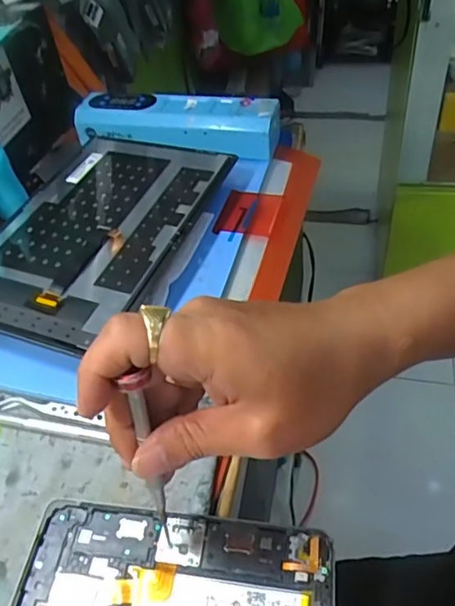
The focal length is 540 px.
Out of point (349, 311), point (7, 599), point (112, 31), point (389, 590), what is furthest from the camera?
point (112, 31)

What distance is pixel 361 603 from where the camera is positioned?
494 mm

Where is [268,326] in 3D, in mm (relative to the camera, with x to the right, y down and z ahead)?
(18, 10, 238)

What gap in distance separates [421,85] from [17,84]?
773mm

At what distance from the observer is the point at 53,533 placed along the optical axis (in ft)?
1.021

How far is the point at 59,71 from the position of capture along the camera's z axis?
2.008 feet

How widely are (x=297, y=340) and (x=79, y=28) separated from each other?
0.713 meters

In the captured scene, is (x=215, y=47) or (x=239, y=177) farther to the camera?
(x=215, y=47)

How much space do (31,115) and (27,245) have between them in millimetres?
208

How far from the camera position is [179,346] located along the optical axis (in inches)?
8.69

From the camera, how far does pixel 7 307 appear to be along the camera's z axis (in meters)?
0.391

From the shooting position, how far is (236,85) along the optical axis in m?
1.868

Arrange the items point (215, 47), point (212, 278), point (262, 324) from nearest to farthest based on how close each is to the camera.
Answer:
1. point (262, 324)
2. point (212, 278)
3. point (215, 47)

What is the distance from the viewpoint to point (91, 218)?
0.457 meters

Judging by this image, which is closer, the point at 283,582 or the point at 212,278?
the point at 283,582

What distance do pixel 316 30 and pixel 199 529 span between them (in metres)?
2.253

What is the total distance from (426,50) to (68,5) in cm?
58.6

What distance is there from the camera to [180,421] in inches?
9.89

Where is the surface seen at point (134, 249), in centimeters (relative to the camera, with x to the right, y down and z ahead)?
(-7.3, -4.2, 42.2)

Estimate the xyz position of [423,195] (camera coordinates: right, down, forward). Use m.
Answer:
(0.379, -0.209, 1.052)

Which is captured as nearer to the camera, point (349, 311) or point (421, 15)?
point (349, 311)

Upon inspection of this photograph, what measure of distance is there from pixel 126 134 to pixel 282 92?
5.862 ft

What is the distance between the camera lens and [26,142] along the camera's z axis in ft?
1.876
